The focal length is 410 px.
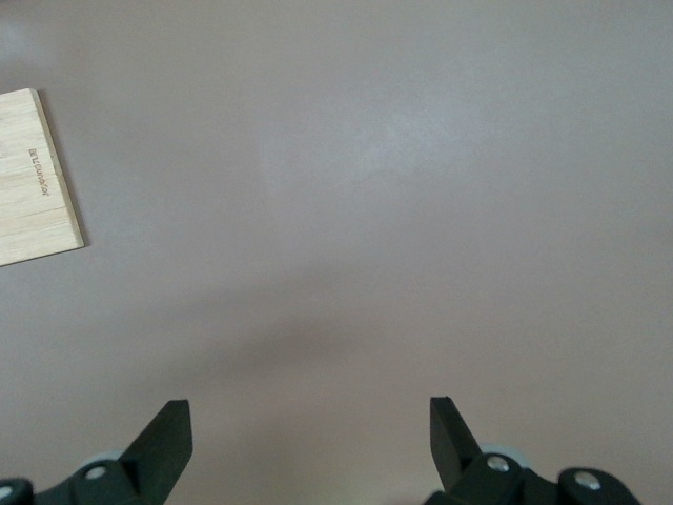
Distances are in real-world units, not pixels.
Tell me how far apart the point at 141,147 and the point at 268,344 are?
14.00 inches

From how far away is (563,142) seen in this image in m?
0.594

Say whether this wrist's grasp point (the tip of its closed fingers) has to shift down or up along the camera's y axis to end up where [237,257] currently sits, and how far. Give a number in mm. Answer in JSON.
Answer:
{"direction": "up", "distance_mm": 55}

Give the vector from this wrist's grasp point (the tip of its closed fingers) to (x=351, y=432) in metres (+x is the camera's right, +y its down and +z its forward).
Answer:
(0.032, 0.231, 0.496)

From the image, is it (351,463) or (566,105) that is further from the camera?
(351,463)

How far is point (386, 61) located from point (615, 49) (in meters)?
0.327

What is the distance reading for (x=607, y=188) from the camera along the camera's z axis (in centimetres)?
60.2

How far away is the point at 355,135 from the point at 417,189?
122 mm

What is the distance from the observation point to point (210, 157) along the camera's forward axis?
1.985 ft

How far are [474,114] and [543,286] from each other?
0.282 metres

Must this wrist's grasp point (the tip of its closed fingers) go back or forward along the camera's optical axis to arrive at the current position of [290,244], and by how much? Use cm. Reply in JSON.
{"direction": "forward", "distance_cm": 45.7}

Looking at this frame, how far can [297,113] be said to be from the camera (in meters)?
0.595

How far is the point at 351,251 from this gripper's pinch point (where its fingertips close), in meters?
0.462

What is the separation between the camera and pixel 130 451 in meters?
0.114

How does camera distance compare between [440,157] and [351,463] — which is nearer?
[440,157]

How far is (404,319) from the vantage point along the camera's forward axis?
63.4cm

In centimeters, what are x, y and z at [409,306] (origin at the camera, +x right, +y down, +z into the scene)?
(10.9, 8.1, 63.1)

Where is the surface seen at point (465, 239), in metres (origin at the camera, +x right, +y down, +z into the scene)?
(0.191, -0.022, 0.616)

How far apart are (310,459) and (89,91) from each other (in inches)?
26.20

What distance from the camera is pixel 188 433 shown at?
16.2 cm

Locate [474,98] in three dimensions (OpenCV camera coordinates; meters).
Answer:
(0.197, -0.226, 0.588)

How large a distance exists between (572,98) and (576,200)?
14.8 centimetres

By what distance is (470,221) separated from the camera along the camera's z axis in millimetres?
612

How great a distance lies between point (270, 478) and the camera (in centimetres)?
67.2
